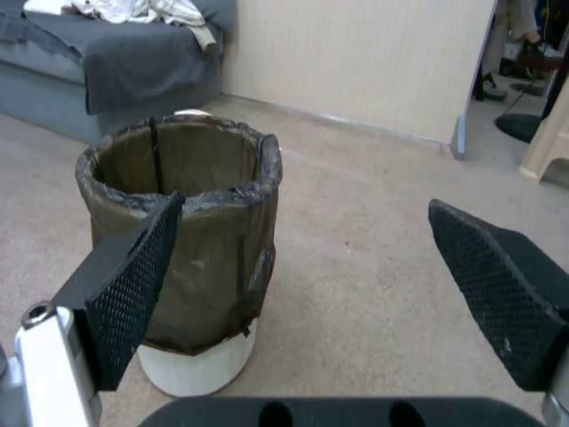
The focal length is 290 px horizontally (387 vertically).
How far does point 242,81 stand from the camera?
1.548 m

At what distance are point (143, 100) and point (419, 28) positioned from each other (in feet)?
3.738

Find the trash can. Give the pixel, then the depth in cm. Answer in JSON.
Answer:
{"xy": [196, 225], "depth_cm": 29.2}

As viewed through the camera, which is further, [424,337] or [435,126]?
[435,126]

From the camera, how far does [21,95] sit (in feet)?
3.378

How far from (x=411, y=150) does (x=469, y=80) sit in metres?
0.332

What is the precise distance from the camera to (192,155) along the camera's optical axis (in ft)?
1.651

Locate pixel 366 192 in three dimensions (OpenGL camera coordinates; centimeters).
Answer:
(25.8, 5.3, -93.9)

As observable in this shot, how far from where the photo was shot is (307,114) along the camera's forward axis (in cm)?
148.6

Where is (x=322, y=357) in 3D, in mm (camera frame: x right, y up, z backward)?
(59, -178, -478)

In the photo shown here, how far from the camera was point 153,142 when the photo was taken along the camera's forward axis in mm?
467

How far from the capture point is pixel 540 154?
44.11 inches

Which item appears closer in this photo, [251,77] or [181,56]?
[181,56]

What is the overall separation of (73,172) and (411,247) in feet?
3.143

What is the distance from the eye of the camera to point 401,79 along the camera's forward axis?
1309 millimetres

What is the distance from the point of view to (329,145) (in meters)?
1.214

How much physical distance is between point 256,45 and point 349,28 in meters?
0.467

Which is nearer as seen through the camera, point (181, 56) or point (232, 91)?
point (181, 56)
